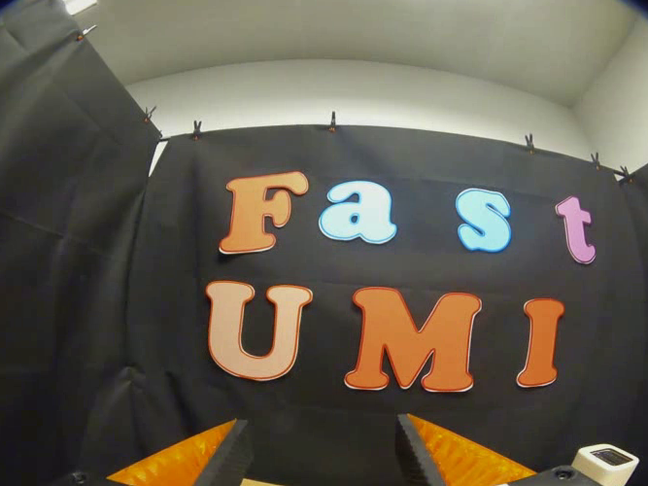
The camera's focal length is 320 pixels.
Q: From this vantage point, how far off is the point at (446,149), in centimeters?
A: 105.8 centimeters
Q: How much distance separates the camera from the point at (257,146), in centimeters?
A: 117.0 centimeters
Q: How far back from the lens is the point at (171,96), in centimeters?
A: 295.7 centimeters
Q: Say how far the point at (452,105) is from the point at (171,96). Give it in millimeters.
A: 3072 millimeters
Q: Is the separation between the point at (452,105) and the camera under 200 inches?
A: Yes
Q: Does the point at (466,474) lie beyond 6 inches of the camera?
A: No
